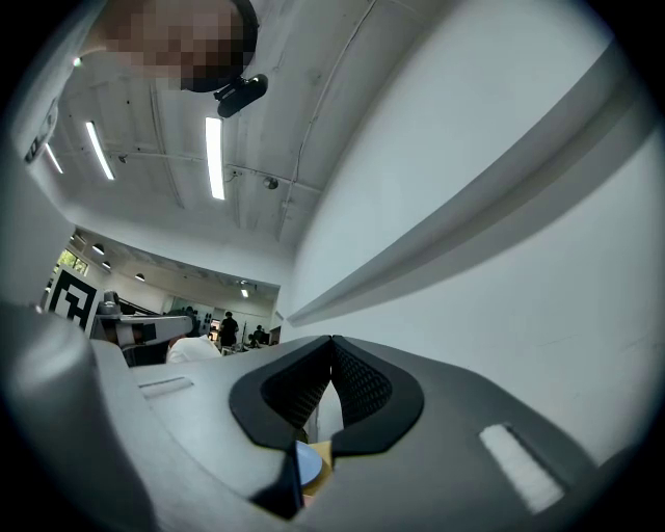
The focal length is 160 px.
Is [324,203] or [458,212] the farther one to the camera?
[324,203]

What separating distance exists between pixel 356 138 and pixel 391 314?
1.583m

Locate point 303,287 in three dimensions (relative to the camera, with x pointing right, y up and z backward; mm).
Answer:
(-358, -328, -1836)

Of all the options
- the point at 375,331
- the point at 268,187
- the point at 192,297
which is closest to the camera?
the point at 375,331

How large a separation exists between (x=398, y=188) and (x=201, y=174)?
3.409 m

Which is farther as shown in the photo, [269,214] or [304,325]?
[269,214]

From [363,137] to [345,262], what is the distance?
1.134 m

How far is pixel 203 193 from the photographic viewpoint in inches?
100.33

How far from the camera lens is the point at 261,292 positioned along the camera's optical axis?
605.1 centimetres

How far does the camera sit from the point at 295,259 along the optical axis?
10.594ft

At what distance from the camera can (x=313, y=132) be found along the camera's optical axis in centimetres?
147.8

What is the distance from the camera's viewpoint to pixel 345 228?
1.070 metres

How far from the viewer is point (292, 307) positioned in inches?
89.83

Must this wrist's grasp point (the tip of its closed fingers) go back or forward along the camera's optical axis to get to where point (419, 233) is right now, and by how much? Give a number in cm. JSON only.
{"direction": "forward", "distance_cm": 40.6}

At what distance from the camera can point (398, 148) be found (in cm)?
64.7

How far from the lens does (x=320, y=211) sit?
199.2cm

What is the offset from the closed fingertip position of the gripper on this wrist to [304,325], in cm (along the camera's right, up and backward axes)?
(-38.7, -84.6, -191.3)

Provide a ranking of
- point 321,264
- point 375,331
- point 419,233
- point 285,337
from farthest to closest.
1. point 285,337
2. point 321,264
3. point 375,331
4. point 419,233

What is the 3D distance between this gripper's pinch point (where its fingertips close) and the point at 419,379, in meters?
0.069

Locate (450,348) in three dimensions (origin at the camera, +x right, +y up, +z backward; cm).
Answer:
(38.1, -29.0, -39.9)

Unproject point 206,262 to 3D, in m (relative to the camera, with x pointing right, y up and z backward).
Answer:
(-2.466, -0.045, -2.526)

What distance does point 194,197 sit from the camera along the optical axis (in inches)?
102.65

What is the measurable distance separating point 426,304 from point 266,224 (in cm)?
335.3

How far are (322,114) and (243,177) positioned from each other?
5.244 feet

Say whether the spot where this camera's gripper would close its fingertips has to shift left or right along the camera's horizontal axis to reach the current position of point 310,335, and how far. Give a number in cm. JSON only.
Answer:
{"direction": "left", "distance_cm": 27.2}

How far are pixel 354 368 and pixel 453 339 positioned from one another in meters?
0.532

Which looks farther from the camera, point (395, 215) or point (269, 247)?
point (269, 247)
